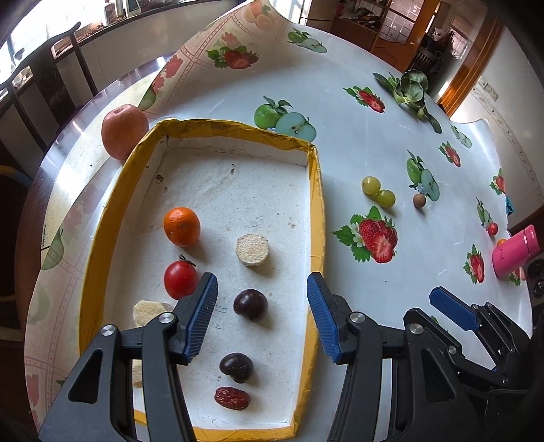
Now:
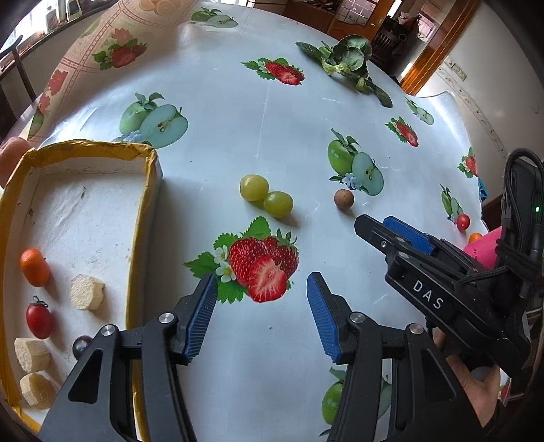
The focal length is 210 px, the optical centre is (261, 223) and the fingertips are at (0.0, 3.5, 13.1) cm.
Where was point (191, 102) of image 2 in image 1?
[313, 113]
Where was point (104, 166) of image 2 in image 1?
[255, 151]
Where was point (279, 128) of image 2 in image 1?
[377, 145]
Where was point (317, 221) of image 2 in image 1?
[404, 213]
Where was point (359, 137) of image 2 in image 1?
[423, 157]
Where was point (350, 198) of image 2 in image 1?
[424, 200]
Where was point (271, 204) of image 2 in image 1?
[382, 198]
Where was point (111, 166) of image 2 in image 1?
[262, 152]
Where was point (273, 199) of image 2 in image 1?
[383, 194]
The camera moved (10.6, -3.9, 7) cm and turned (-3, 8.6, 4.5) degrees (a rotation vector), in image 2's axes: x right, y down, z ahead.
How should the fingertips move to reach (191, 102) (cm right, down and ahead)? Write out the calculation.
In image 1: (313, 113)
Lens distortion: too large to triangulate
Estimated depth ≈ 20.7 cm
Right of the camera ≈ -8.2 cm
Down from the camera ≈ -14.2 cm
Offset = (right, down, depth) - fingertips = (-8.2, -14.2, 20.7) - (0.0, 3.5, 13.1) = (-8.2, -17.7, 7.6) cm
Between the fingers? no
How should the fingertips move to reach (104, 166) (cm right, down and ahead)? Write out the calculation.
In image 1: (255, 151)
Lens distortion: too large to triangulate
Estimated depth ≈ 16.0 cm
Right of the camera ≈ -15.6 cm
Down from the camera ≈ -5.6 cm
Offset = (right, down, depth) - fingertips = (-15.6, -5.6, 16.0) - (0.0, 3.5, 13.1) = (-15.6, -9.1, 2.9) cm
Between the fingers? no
